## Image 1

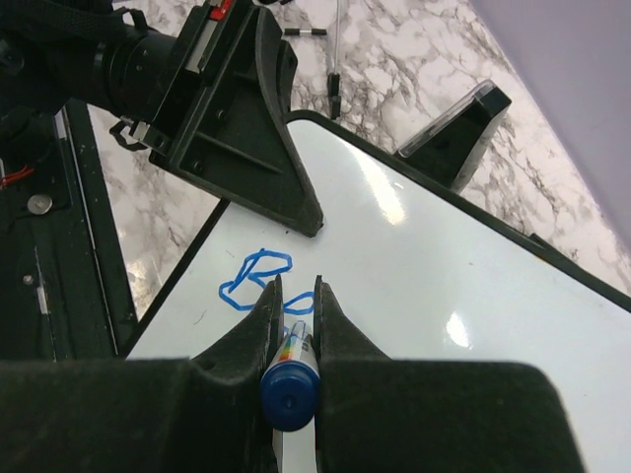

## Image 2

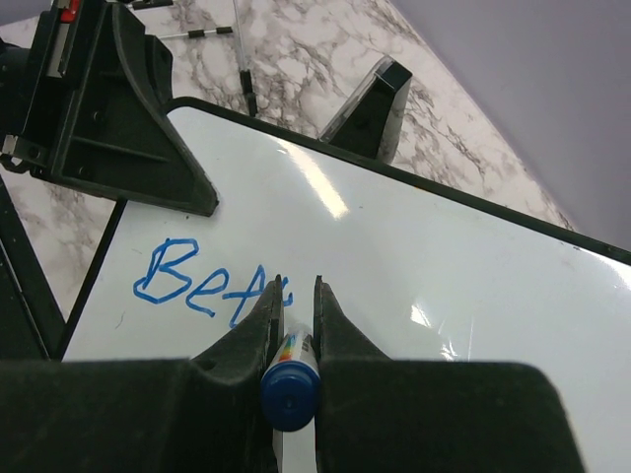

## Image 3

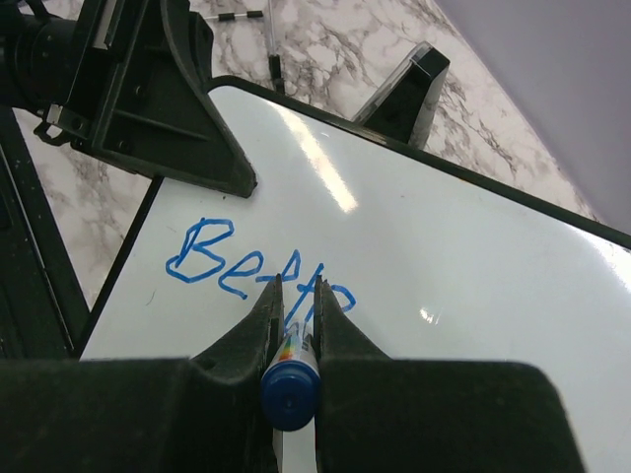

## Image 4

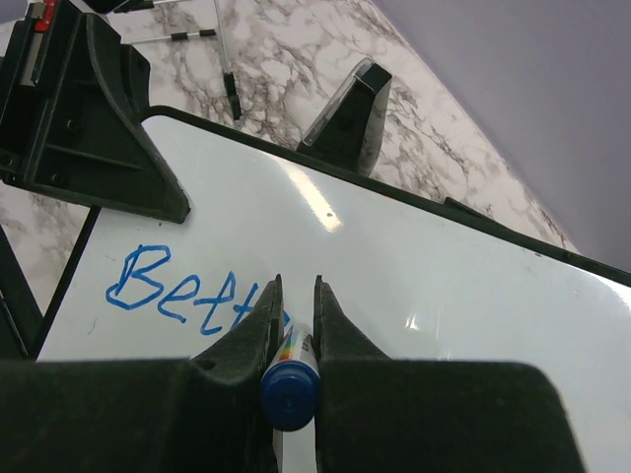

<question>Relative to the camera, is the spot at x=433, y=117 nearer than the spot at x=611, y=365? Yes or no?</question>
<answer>no</answer>
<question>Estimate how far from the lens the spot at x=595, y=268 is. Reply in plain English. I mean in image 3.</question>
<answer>Around 7.3 in.</answer>
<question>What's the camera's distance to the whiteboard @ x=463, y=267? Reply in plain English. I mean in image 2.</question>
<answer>Roughly 7.9 in.</answer>
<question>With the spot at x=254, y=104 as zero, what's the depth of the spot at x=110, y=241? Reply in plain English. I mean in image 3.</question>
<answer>About 11.3 in further away.</answer>
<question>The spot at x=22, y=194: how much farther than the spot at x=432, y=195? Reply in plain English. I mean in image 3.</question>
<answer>Around 12.3 in deeper.</answer>
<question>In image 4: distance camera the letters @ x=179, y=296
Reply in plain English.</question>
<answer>Maybe 7.8 in.</answer>
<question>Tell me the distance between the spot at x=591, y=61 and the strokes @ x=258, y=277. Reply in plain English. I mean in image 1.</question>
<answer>Straight line: 25.2 in.</answer>
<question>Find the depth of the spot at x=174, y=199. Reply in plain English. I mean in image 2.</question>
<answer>The camera is 7.9 in from the spot at x=174, y=199.</answer>
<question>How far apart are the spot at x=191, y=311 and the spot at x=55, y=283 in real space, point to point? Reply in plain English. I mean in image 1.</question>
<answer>~15.0 in</answer>
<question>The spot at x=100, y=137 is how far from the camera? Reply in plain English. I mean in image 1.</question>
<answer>21.9 in, roughly.</answer>
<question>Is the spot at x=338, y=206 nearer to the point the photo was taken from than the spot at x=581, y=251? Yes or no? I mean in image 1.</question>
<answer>yes</answer>
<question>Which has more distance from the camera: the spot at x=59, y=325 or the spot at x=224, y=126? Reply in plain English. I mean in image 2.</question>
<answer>The spot at x=59, y=325, it's more distant.</answer>
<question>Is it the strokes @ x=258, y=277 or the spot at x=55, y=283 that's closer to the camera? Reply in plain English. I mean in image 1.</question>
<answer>The strokes @ x=258, y=277 is nearer.</answer>
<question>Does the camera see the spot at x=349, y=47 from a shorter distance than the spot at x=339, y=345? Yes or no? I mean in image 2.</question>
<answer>no</answer>
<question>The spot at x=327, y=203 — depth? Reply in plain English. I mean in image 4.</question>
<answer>Somewhere near 7.9 in.</answer>
